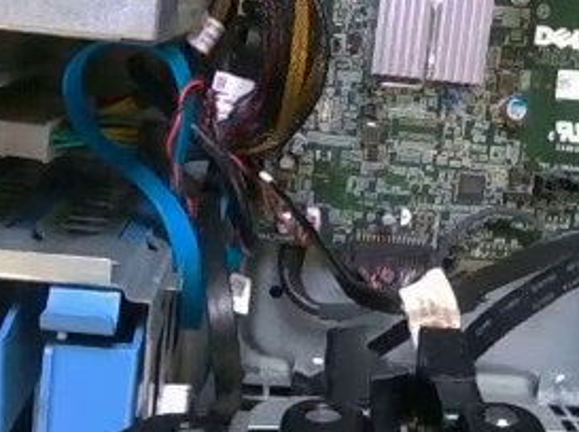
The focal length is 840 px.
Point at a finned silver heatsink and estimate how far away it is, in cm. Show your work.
Position in the image: (435, 15)
Endpoints: (377, 20), (489, 32)
Size in pixels = √((489 - 377)² + (32 - 20)²) = 113 px
Real size ≈ 4.3 cm
Depth = focal length × real size / size in pixels = 840 × 4.3 / 113 = 32.0 cm
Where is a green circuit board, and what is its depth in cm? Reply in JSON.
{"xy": [393, 159], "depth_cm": 33.0}
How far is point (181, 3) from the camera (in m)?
0.217
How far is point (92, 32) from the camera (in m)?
0.173
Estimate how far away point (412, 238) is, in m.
0.333
